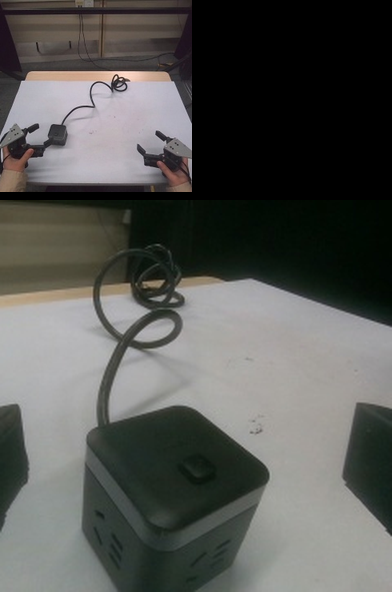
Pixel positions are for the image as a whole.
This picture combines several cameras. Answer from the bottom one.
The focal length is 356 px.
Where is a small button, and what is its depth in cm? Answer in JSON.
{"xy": [196, 468], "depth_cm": 13.4}
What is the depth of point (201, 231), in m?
1.175
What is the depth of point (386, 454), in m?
0.080
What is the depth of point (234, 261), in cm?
104.8
